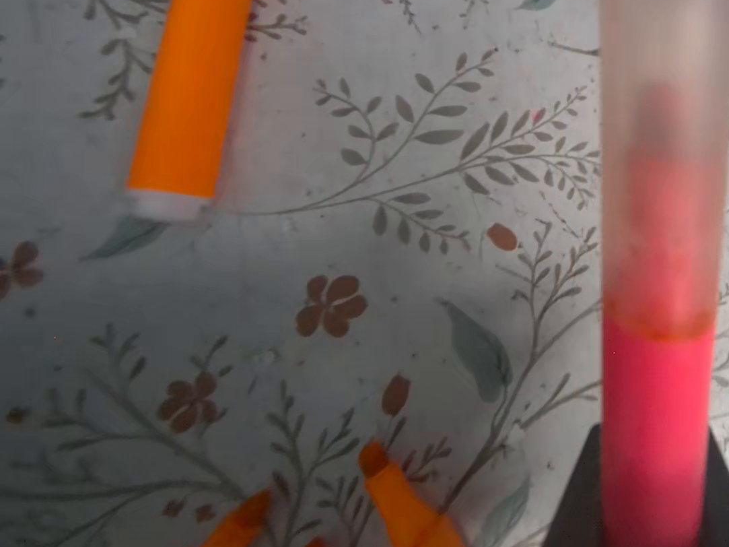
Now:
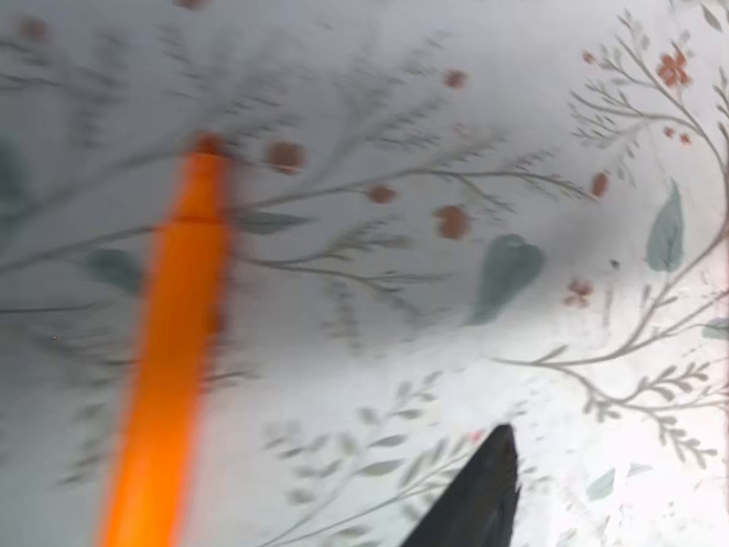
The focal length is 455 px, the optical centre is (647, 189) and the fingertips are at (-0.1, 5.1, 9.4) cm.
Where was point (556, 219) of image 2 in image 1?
out of view
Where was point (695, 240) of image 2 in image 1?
out of view
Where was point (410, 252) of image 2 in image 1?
out of view
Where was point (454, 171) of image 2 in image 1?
out of view
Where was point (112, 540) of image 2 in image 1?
[144, 137]
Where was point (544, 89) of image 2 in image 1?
out of view
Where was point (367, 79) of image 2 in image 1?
out of view
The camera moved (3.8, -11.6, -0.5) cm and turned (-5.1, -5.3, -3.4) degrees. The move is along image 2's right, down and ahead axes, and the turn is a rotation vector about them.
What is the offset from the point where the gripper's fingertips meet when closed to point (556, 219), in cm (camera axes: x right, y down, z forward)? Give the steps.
Match in image 1: out of view, so can't triangulate
Depth ≈ 16.5 cm
Right of the camera = (x - centre x) * depth / focal length = (556 - 647) * 16.5 / 455 = -3.3 cm
Down from the camera = (y - centre y) * depth / focal length = (219 - 189) * 16.5 / 455 = 1.1 cm
From the fingertips = (right, down, depth) - fingertips = (-3.3, 1.1, 16.5) - (-0.1, 5.1, 9.4) = (-3.2, -4.0, 7.1) cm
Between the fingers? no
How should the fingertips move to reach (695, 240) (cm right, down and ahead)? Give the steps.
Match in image 1: out of view, so can't triangulate
Depth ≈ 17.5 cm
Right of the camera = (x - centre x) * depth / focal length = (695 - 647) * 17.5 / 455 = 1.8 cm
Down from the camera = (y - centre y) * depth / focal length = (240 - 189) * 17.5 / 455 = 2.0 cm
From the fingertips = (right, down, depth) - fingertips = (1.8, 2.0, 17.5) - (-0.1, 5.1, 9.4) = (1.9, -3.1, 8.1) cm
Between the fingers? no
